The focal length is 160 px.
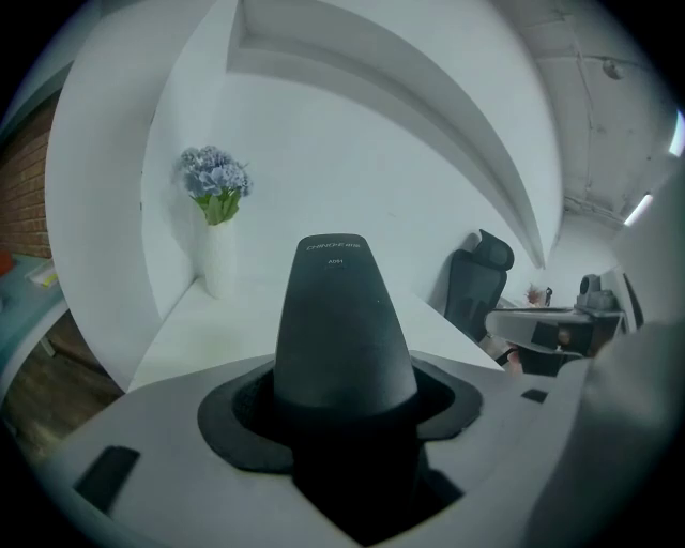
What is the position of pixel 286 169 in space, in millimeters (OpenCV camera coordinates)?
(-144, -259, 353)

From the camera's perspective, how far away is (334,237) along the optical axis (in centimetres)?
12.3

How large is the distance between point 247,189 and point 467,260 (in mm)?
925

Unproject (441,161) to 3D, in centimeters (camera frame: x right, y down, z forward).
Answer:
(37.1, -42.4, 48.5)

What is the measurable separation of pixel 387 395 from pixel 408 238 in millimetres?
594

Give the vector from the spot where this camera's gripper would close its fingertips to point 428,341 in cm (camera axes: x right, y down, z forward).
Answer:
(22.8, 13.9, 28.9)

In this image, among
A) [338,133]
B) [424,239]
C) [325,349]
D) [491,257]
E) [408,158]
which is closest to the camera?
[325,349]

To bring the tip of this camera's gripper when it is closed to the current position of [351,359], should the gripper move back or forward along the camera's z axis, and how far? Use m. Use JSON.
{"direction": "back", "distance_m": 0.036}

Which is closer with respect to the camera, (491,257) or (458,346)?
(458,346)

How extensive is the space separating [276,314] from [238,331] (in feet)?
0.312

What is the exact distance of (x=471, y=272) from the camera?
72.0 cm

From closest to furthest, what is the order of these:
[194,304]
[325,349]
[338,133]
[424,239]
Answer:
[325,349] < [194,304] < [338,133] < [424,239]

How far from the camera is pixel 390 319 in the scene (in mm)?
86

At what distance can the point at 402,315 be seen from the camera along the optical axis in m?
0.496

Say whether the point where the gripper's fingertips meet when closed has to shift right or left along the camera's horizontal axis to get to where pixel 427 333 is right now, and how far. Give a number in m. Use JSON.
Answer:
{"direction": "right", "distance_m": 0.241}

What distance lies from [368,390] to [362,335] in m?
0.027

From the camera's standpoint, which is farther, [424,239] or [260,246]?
[424,239]

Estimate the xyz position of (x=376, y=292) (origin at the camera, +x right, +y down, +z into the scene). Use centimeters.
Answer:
(2.0, 1.2, 9.6)

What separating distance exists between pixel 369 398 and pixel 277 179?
450 millimetres

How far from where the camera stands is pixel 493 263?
2.399 feet

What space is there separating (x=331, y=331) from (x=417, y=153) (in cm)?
62.4

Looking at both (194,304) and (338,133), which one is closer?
(194,304)

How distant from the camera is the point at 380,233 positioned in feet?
1.738

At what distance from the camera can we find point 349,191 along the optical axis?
0.433 m

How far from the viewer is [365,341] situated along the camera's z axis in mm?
78

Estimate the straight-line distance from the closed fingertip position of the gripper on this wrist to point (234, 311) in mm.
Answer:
318

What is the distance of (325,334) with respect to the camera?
0.255 ft
